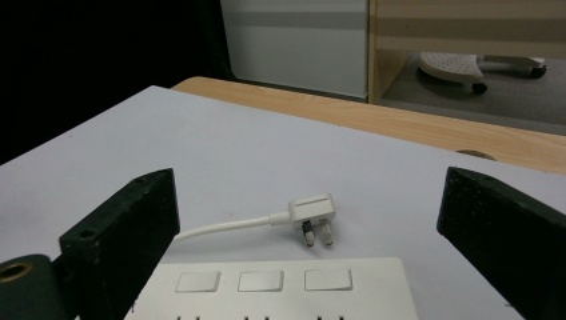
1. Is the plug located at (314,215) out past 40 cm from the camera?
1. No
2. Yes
1.
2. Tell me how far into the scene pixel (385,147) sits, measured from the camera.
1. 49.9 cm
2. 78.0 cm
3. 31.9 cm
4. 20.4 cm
3.
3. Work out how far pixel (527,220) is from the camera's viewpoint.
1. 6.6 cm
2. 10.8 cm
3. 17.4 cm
1.
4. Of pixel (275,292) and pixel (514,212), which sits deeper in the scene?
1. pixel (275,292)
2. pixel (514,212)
1.
